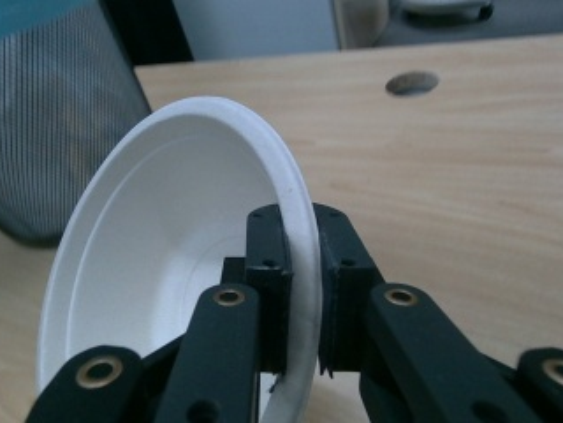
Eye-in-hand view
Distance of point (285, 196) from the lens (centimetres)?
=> About 9.6 centimetres.
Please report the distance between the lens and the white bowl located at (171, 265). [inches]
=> I'd say 7.6 inches.
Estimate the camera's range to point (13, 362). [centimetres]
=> 26.0 centimetres or so.
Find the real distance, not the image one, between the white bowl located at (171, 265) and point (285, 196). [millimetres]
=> Around 118 millimetres, point to point.
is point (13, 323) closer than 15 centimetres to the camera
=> No
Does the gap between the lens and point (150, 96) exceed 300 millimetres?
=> Yes
